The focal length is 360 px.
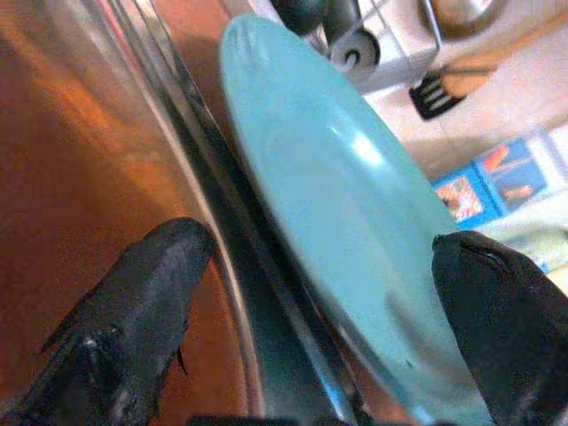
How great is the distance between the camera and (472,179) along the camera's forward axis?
19.88 inches

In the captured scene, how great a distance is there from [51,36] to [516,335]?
16.5 cm

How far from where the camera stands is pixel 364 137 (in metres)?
0.23

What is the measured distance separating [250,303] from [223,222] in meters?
0.03

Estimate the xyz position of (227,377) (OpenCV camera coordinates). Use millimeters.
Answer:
(-16, 43, 94)

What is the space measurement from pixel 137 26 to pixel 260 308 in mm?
112

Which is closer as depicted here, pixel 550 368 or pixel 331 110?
pixel 550 368

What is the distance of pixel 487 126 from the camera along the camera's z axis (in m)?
0.57

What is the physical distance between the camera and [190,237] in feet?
0.30

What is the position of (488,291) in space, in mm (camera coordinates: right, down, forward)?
(44, 17, 78)

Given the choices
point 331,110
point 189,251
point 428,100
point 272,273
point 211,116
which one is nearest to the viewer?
point 189,251

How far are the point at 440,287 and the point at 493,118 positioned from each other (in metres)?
0.57

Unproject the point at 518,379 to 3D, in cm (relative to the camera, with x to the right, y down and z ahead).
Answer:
(4.4, 3.1, 6.8)

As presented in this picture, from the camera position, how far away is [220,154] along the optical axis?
130mm

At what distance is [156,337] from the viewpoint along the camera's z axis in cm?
7.1

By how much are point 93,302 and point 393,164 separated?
21.8 cm

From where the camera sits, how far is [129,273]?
70mm

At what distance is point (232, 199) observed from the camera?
0.400 ft

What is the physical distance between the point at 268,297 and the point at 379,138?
161mm

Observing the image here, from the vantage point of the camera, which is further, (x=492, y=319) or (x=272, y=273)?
(x=272, y=273)

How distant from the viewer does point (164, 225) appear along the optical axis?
9.1 centimetres

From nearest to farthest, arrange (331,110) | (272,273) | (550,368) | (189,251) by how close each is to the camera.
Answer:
1. (550,368)
2. (189,251)
3. (272,273)
4. (331,110)
